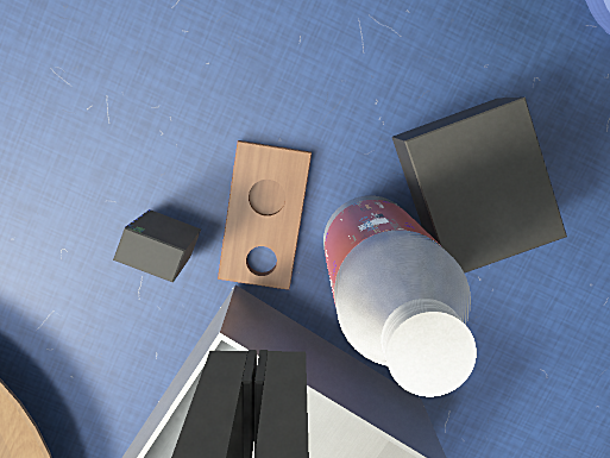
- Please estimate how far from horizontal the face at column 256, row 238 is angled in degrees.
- 0 degrees
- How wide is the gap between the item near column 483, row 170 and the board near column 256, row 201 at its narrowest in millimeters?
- 49 mm
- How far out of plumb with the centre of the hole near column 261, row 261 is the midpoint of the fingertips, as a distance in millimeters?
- 20 mm
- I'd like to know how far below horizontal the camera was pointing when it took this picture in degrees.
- 78 degrees
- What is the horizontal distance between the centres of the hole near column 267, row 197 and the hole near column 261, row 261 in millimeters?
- 39 mm
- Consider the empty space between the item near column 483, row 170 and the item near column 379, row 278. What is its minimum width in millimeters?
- 5 mm
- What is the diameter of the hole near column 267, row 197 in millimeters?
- 22 mm
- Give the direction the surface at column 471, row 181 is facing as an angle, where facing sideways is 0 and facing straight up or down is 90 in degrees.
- 90 degrees
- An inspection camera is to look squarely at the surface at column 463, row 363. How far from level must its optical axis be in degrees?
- 90 degrees
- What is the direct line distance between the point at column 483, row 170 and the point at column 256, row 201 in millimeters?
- 131 mm
